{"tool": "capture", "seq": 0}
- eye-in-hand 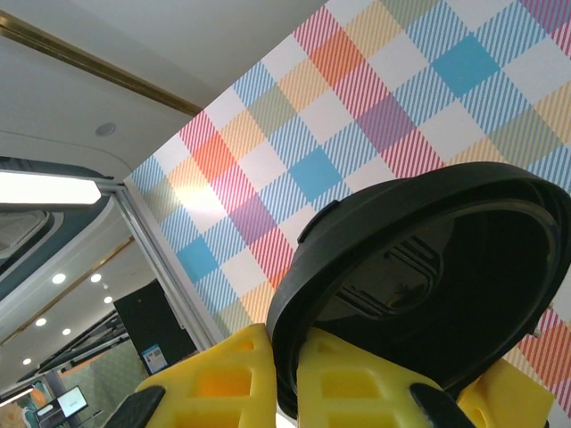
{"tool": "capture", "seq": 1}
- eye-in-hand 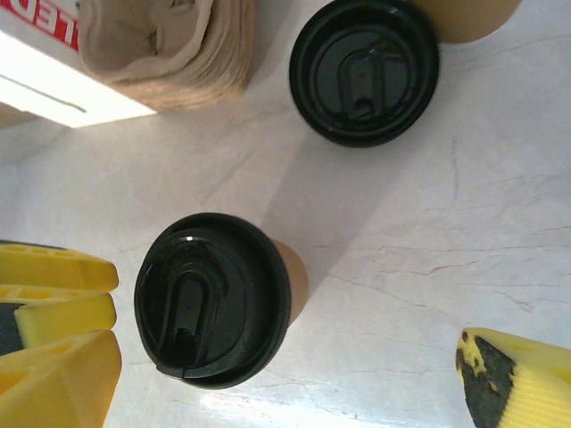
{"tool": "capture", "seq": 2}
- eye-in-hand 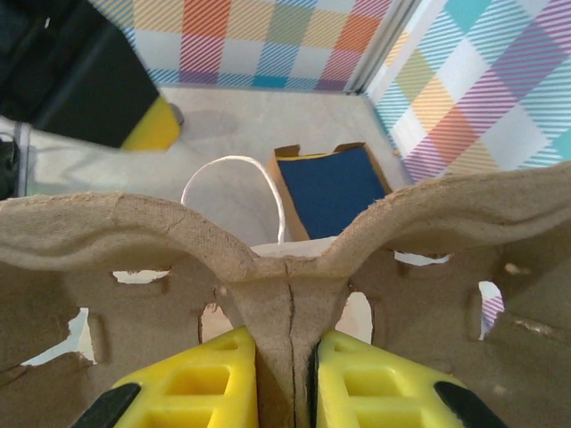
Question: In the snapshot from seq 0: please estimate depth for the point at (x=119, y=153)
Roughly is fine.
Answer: Around 2.4 meters.

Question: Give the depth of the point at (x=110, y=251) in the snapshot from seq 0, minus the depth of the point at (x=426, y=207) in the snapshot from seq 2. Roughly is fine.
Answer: 3.7 meters.

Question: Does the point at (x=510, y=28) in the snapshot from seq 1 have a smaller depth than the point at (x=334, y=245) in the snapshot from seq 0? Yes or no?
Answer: No.

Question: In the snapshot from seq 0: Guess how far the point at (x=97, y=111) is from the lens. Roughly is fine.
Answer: Around 1.9 meters.

